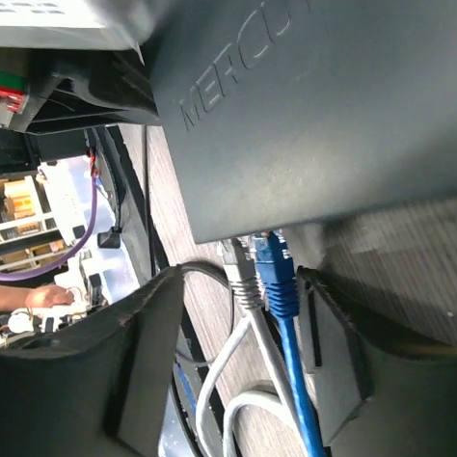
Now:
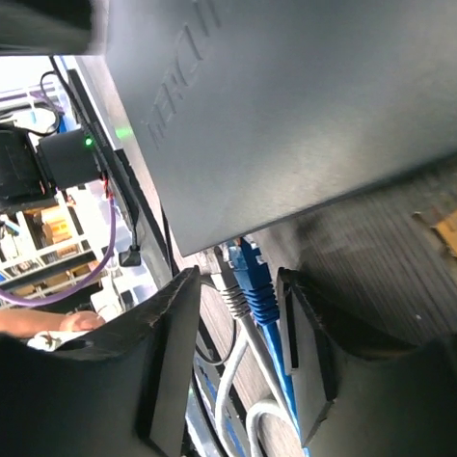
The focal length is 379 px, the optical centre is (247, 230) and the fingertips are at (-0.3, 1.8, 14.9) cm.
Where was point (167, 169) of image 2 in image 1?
[197, 152]
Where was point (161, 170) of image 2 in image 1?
[188, 152]
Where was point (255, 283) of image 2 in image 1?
[279, 277]
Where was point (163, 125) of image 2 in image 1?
[202, 107]
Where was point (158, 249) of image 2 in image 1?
[143, 233]
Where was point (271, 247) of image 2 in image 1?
[291, 243]
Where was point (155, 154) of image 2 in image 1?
[183, 136]
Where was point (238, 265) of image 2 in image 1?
[262, 257]
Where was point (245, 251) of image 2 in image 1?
[272, 244]
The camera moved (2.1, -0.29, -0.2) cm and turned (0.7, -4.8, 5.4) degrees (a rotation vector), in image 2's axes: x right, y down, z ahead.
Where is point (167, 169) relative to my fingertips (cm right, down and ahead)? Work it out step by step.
In image 1: (197, 152)
Lens distortion: small
Without the rotation = (197, 152) rotated by (-0.7, 4.8, -5.4) degrees = (222, 161)
Parallax in x = 222 - 167 = 55 px
Pixels from centre = 222 - 247 = -25 px
Depth = (focal length · move right - pixels from centre · move ahead) / parallax = (379 · 2.1 - (-25) · (-0.2)) / 55 = (795.9 - 5) / 55 = 790.9 / 55 = 14.4 cm
Right of the camera = (x - centre x) · depth / focal length = (167 - 247) · 14.4 / 379 = -3.0 cm
Down from the camera = (y - centre y) · depth / focal length = (169 - 230) · 14.4 / 379 = -2.3 cm
Offset = (right, down, depth) - fingertips = (-3.0, -2.3, 14.4) - (-0.3, 1.8, 14.9) = (-2.7, -4.1, -0.5) cm
Between the fingers? no
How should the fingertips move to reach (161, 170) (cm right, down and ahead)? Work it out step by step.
In image 1: (188, 152)
Lens distortion: small
Without the rotation = (188, 152) rotated by (-0.7, 4.8, -5.4) degrees = (213, 162)
Parallax in x = 213 - 161 = 52 px
Pixels from centre = 213 - 247 = -34 px
Depth = (focal length · move right - pixels from centre · move ahead) / parallax = (379 · 2.1 - (-34) · (-0.2)) / 52 = (795.9 - 6.8) / 52 = 789.1 / 52 = 15.2 cm
Right of the camera = (x - centre x) · depth / focal length = (161 - 247) · 15.2 / 379 = -3.4 cm
Down from the camera = (y - centre y) · depth / focal length = (170 - 230) · 15.2 / 379 = -2.4 cm
Offset = (right, down, depth) - fingertips = (-3.4, -2.4, 15.2) - (-0.3, 1.8, 14.9) = (-3.1, -4.2, 0.3) cm
Between the fingers? no
